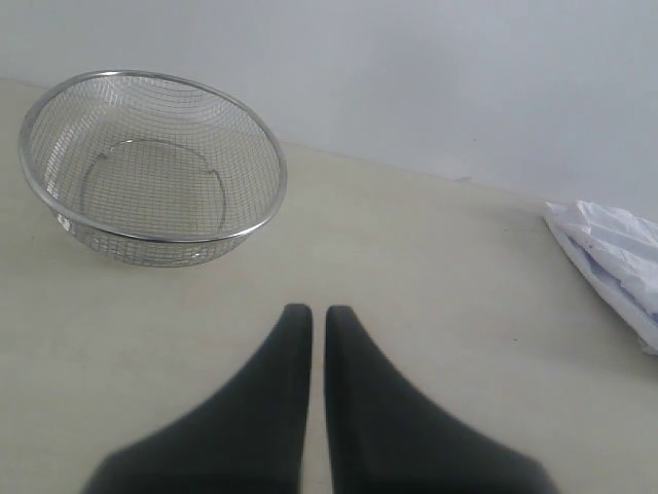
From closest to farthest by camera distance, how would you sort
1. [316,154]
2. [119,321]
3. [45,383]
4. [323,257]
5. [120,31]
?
[45,383]
[119,321]
[323,257]
[120,31]
[316,154]

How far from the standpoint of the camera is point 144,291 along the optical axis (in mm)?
389

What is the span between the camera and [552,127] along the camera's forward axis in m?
0.695

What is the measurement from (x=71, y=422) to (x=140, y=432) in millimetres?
38

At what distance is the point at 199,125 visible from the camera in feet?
1.890

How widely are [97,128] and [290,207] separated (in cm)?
21.2

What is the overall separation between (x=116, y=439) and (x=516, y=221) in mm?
560

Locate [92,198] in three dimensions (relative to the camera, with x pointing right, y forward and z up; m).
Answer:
(-0.212, 0.461, 0.024)

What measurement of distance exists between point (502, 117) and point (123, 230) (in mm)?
528

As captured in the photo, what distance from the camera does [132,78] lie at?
0.551m

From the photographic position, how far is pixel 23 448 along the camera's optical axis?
271 millimetres

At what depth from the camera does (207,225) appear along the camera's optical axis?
47.1 cm

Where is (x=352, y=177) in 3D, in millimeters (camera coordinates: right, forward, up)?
(33, 657, 61)

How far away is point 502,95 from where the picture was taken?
66.0cm

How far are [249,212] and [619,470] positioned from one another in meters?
0.363

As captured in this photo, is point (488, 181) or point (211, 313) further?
point (488, 181)

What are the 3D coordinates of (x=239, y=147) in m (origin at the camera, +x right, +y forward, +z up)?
(-0.096, 0.549, 0.083)

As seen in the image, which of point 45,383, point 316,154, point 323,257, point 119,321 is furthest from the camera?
point 316,154

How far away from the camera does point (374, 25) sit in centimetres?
59.4

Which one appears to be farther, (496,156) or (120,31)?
(496,156)

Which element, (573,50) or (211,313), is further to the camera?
(573,50)

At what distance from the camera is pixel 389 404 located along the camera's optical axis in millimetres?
70

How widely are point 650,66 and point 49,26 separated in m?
0.723
